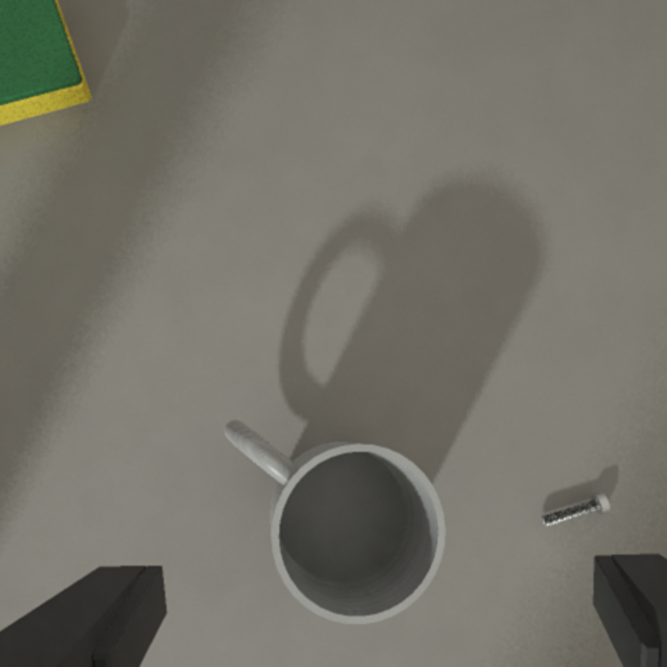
| sideways and up-down gripper shift to the sponge | 191 millimetres left, 115 millimetres up |
| gripper-frame vertical shift to the surface at x=310, y=662 | 181 millimetres down |
| the bolt left-right offset from the jaws | 104 millimetres right |
| the mug horizontal side vs hand | left |
| the surface at x=624, y=214 left or right of hand | right |
